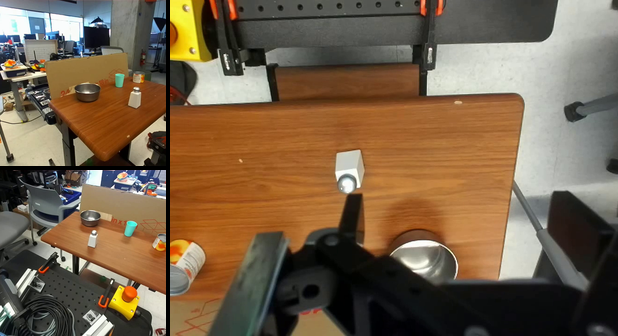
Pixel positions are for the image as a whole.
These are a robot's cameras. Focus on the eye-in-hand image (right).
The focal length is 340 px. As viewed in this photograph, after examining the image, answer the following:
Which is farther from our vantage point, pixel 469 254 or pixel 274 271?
pixel 469 254

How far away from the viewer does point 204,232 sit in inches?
21.47

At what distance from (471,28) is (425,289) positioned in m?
0.461

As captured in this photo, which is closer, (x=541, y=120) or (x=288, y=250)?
(x=288, y=250)

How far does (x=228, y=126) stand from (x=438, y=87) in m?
0.922

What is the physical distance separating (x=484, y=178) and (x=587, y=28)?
0.993 metres

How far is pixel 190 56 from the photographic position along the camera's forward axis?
41.9 cm

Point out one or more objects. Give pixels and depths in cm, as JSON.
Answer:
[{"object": "pot", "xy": [425, 255], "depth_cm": 57.9}, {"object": "counter", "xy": [284, 135], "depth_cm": 48.0}]

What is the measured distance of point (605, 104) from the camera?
1227 mm

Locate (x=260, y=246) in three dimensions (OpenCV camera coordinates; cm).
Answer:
(-4.2, 2.5, 10.8)

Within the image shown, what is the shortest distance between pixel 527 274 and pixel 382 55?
1.238 m

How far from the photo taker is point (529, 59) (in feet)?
4.062

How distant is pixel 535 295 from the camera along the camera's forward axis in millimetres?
91

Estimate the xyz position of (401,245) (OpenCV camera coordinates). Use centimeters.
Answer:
(1.2, 11.7, 52.1)

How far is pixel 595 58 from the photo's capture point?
1240mm

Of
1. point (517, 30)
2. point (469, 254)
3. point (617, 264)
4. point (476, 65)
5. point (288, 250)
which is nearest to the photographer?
point (617, 264)

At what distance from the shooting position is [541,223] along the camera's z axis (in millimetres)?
1544

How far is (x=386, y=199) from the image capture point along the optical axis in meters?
0.535
